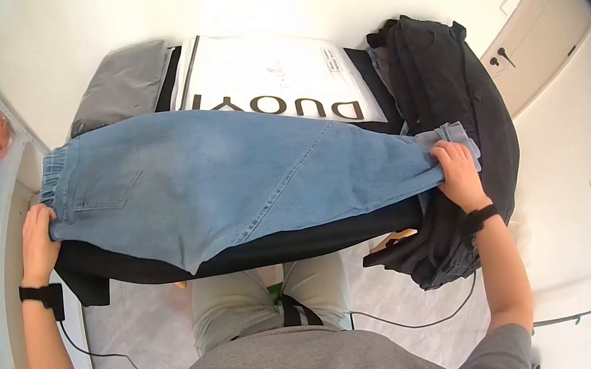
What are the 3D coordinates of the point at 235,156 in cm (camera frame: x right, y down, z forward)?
(-9.7, -4.8, 40.4)

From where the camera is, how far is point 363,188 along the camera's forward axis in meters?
0.450

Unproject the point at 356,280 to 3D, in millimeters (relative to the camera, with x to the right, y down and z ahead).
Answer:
(309, 462, 1144)

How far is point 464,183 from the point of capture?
369 millimetres

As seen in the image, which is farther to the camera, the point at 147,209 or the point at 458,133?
the point at 458,133

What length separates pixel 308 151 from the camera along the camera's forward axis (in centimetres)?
44.5

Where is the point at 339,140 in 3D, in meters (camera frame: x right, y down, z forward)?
(0.086, -0.086, 0.474)

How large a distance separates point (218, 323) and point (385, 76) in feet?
2.559

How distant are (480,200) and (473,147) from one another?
0.139 m

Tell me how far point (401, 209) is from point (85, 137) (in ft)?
2.148

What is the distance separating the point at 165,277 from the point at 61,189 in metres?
0.281

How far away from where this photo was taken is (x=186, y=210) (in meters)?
0.342

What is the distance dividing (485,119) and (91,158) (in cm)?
87.3

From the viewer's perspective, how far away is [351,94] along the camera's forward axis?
57.2cm

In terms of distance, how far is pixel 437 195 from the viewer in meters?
0.443

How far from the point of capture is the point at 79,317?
24.94 inches

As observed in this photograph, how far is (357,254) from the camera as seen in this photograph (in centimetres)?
120.4

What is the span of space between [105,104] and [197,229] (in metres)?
0.350

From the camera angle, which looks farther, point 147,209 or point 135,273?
point 135,273

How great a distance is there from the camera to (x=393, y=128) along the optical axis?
0.572m
